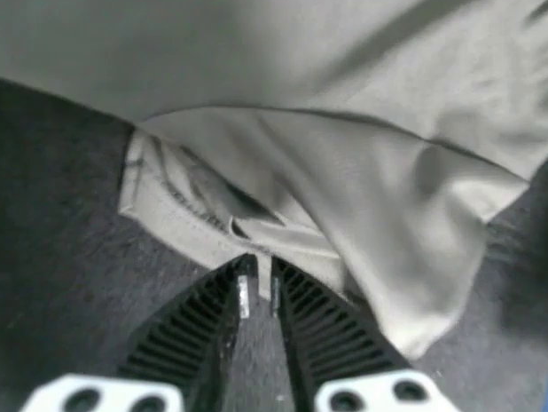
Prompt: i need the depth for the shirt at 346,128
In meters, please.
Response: 0.146

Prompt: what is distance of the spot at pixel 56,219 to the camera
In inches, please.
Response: 6.6

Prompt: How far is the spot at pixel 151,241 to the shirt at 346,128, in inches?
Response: 3.6

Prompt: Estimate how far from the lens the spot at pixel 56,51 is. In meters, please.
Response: 0.152

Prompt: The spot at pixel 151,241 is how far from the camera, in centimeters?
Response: 17.0

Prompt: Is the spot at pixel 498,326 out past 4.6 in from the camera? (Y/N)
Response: Y

